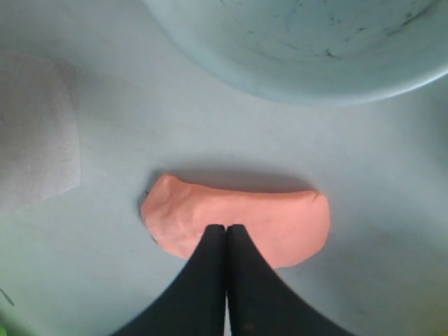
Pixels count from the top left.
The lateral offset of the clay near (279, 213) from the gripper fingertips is 1.0 inches to the right.
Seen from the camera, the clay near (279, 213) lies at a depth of 6.1 inches.
